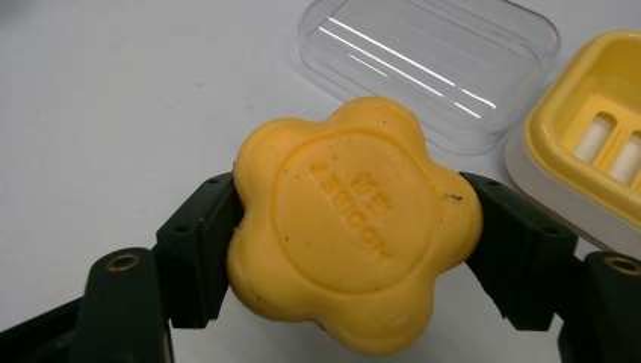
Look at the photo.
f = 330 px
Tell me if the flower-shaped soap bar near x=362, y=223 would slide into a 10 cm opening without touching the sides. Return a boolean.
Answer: True
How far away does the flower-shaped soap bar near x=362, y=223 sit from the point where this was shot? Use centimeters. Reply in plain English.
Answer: Its depth is about 6.8 cm.
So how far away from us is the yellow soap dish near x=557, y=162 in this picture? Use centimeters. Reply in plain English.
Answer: I'd say 12.8 cm.
